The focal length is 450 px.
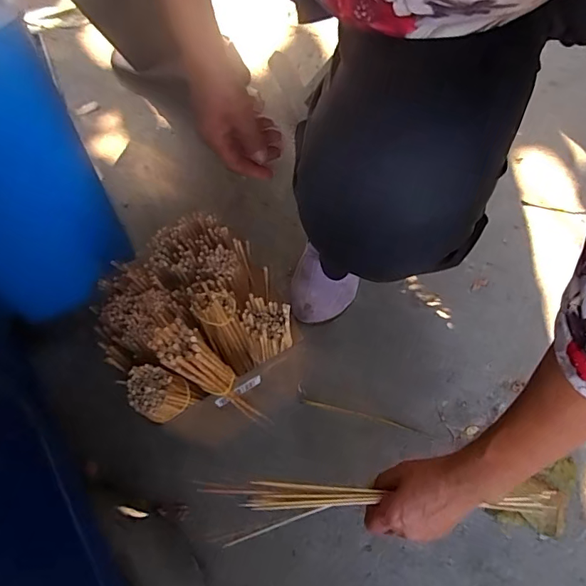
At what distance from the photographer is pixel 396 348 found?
0.64 metres

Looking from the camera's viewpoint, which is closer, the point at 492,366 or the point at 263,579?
the point at 263,579

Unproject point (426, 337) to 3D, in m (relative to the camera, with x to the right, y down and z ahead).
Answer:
(0.206, 0.068, 0.651)

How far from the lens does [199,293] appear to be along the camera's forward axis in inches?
13.98

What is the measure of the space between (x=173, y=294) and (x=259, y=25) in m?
0.80

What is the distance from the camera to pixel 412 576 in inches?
20.24

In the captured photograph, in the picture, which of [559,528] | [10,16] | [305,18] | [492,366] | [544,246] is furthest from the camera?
[544,246]

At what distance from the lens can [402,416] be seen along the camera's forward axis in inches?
23.68

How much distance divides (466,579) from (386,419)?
209 millimetres

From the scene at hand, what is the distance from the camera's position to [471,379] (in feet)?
2.02

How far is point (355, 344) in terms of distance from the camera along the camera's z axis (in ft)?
2.12

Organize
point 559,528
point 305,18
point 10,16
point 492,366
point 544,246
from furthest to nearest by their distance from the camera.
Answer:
point 544,246 > point 492,366 > point 559,528 > point 305,18 > point 10,16

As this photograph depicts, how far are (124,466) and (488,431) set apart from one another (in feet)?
1.32

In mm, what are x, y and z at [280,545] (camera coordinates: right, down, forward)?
(-9, 305, 542)

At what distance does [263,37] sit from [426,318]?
678 mm

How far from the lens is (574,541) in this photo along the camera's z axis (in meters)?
0.52

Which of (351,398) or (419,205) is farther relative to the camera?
(351,398)

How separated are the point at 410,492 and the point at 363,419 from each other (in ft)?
0.64

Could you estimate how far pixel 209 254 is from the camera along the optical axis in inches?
14.45

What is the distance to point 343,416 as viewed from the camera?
60.8 centimetres

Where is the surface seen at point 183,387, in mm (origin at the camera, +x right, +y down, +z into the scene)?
(-78, 72, 352)

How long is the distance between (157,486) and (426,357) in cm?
38.5

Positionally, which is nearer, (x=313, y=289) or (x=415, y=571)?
(x=415, y=571)
